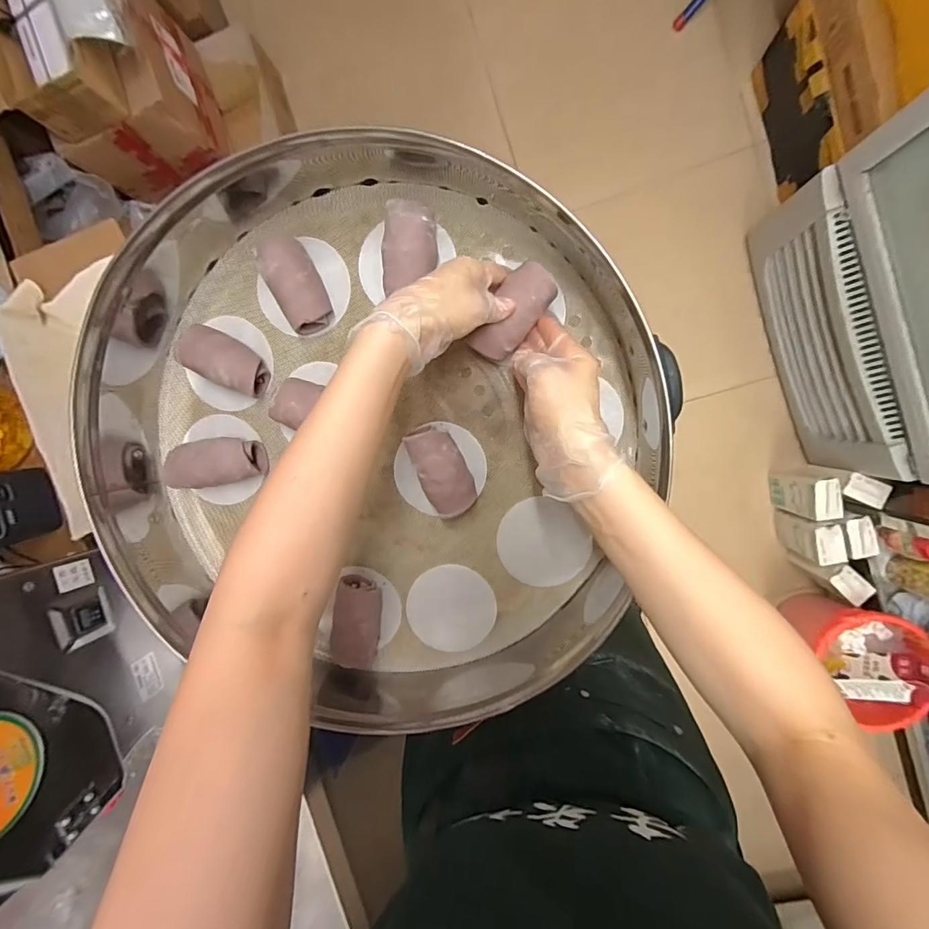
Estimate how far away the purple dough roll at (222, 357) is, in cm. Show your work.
Edges: (178, 337), (268, 383)
Physical size ≈ 10.3 cm
Size in the image = √((268 - 178)² + (383 - 337)²) = 101 px
Focal length ≈ 450 px
Depth = focal length × physical size / size in the image = 450 × 10.3 / 101 = 45.9 cm
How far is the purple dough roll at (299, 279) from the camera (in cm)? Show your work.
Edges: (269, 238), (323, 329)
Physical size ≈ 10.4 cm
Size in the image = √((323 - 269)² + (329 - 238)²) = 106 px
Depth = focal length × physical size / size in the image = 450 × 10.4 / 106 = 44.2 cm
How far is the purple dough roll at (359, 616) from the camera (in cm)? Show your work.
Edges: (361, 574), (351, 669)
Physical size ≈ 10.2 cm
Size in the image = √((361 - 351)² + (669 - 574)²) = 96 px
Depth = focal length × physical size / size in the image = 450 × 10.2 / 96 = 47.8 cm
